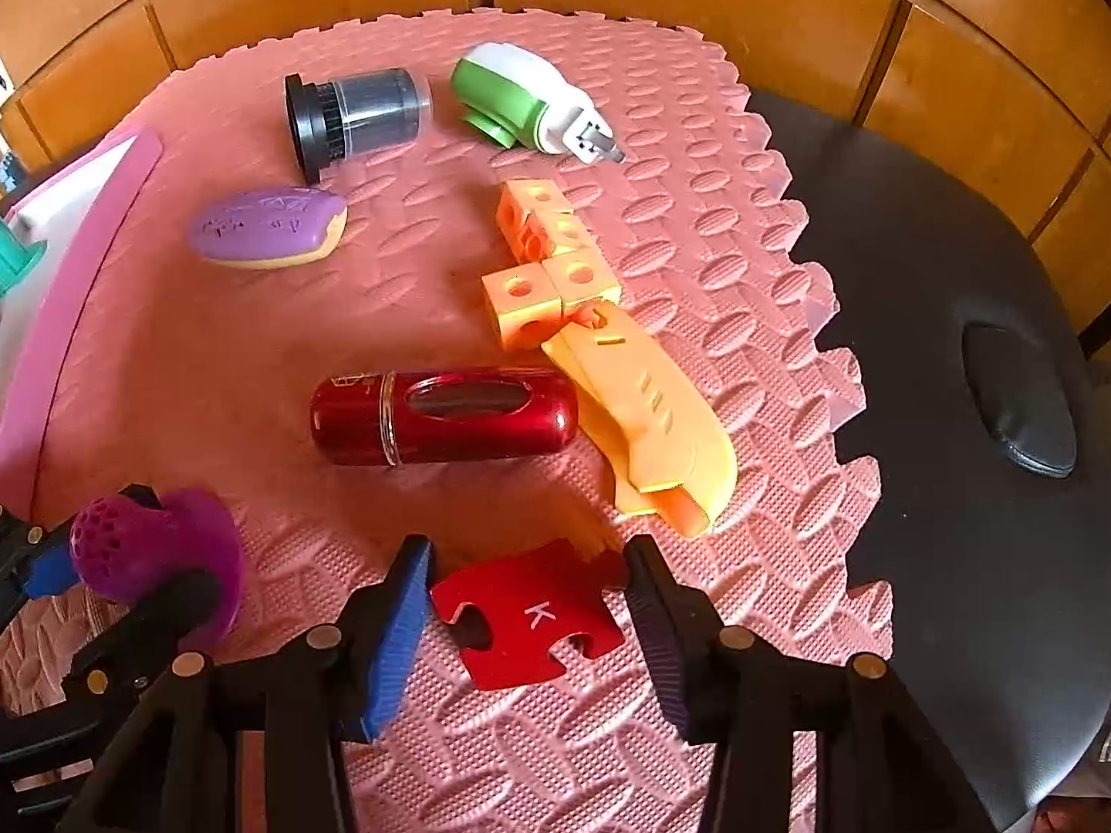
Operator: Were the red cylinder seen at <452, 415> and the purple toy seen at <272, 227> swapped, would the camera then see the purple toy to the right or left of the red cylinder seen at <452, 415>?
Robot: right
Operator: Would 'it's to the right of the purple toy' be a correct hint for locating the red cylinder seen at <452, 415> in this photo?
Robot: yes
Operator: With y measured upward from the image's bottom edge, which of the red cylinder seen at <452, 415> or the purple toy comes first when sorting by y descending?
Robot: the purple toy
